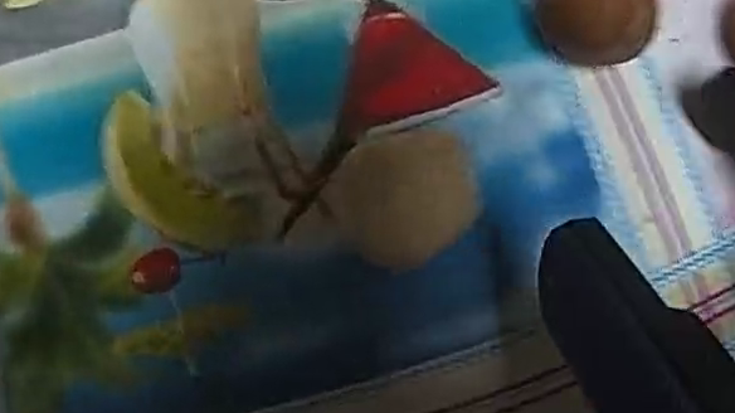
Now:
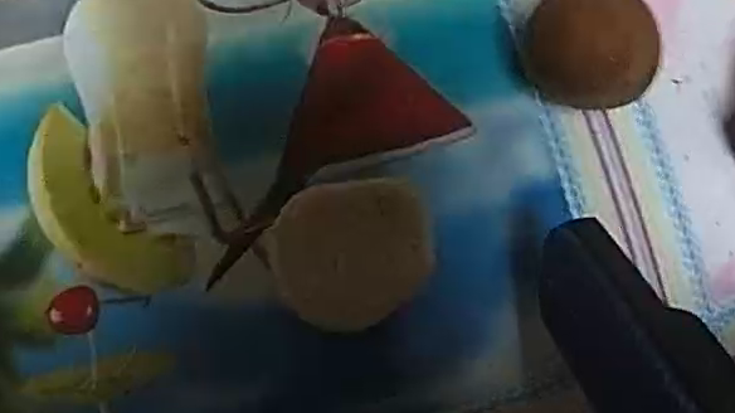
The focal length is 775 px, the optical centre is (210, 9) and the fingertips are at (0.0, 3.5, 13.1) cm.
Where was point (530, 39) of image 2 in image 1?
[543, 8]
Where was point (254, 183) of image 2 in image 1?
[312, 146]
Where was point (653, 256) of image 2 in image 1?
[667, 190]
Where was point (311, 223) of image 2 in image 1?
[365, 176]
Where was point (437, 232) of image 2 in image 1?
[477, 177]
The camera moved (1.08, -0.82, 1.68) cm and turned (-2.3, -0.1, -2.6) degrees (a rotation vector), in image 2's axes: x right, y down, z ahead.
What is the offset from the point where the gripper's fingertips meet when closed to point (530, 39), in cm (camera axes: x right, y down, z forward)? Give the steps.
Match in image 1: (543, 8)
Lens distortion: noticeable, but triangulation still works here
Without the rotation = (543, 8) rotated by (2.3, 0.1, 2.6) degrees = (545, -8)
Shift in y = -8 − 39 = -47 px
Pixels from centre = -8 − 9 = -17 px
Depth = (focal length × move down − pixels from centre × move ahead) / shift = (775 × (-0.82) − (-17) × 1.68) / (-47) = (-635.5 − (-28.56)) / (-47) = -606.94 / (-47) = 12.9 cm
Right of the camera ≈ 5.7 cm
Down from the camera ≈ 0.5 cm
Offset = (right, down, depth) − fingertips = (5.7, 0.5, 12.9) − (0.0, 3.5, 13.1) = (5.7, -3.0, -0.2) cm
Between the fingers? no
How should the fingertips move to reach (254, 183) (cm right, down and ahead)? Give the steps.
Match in image 1: (312, 146)
Lens distortion: small
Without the rotation = (312, 146) rotated by (2.3, 0.1, 2.6) degrees = (307, 119)
Shift in y = 119 − 183 = -64 px
Pixels from centre = 119 − 9 = 110 px
Depth = (focal length × move down − pixels from centre × move ahead) / shift = (775 × (-0.82) − 110 × 1.68) / (-64) = (-635.5 − 184.8) / (-64) = -820.3 / (-64) = 12.8 cm
Right of the camera = (x − centre x) × depth / focal length = (254 − 210) × 12.8 / 775 = 0.7 cm
Down from the camera = (y − centre y) × depth / focal length = (183 − 9) × 12.8 / 775 = 2.9 cm
Offset = (right, down, depth) − fingertips = (0.7, 2.9, 12.8) − (0.0, 3.5, 13.1) = (0.7, -0.6, -0.3) cm
Between the fingers? yes
